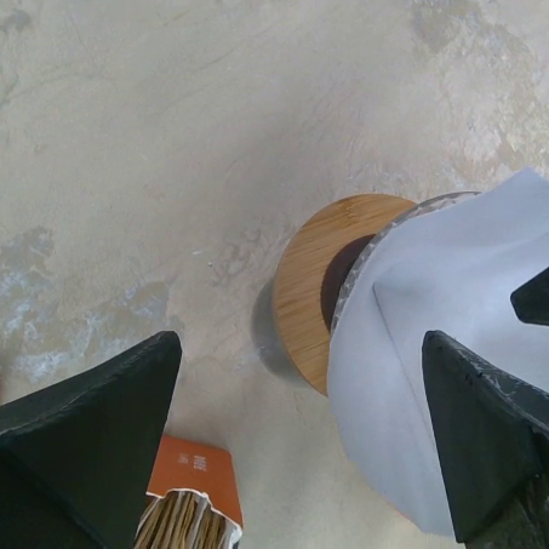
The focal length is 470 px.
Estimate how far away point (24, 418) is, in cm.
7.8
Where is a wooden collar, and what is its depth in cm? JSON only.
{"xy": [302, 282], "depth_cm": 20.7}
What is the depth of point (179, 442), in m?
0.30
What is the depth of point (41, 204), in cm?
31.5
